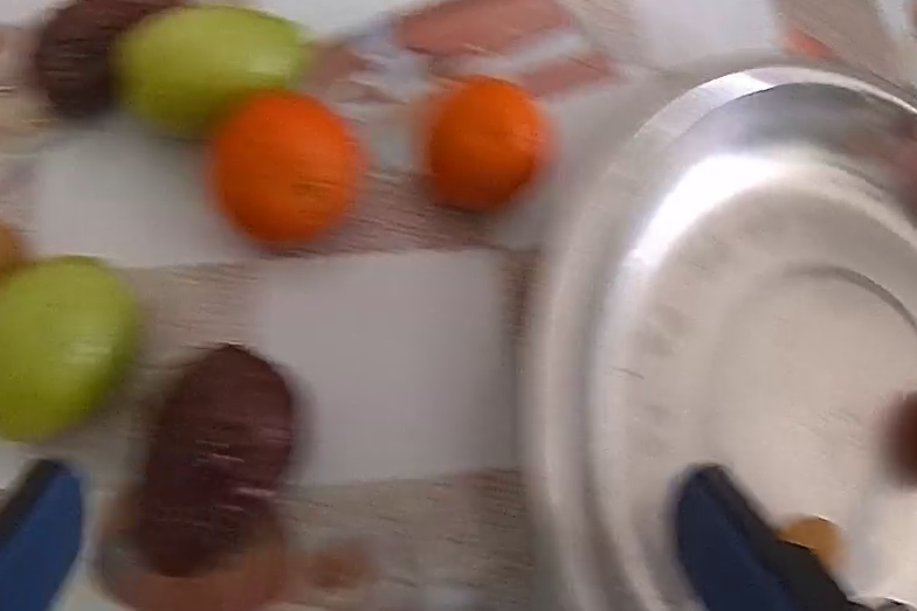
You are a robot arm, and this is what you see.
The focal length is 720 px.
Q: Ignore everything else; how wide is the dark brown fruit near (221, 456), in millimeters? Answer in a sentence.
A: The true width of the dark brown fruit near (221, 456) is 34 millimeters.
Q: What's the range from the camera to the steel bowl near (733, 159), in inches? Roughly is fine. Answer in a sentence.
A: The camera sees the steel bowl near (733, 159) at a depth of 8 inches.
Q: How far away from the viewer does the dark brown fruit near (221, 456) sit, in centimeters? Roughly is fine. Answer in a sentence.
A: In camera coordinates, the dark brown fruit near (221, 456) has a depth of 15 centimeters.
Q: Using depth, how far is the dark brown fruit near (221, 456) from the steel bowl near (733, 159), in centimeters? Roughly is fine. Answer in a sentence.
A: The distance of the dark brown fruit near (221, 456) from the steel bowl near (733, 159) is about 18 centimeters.
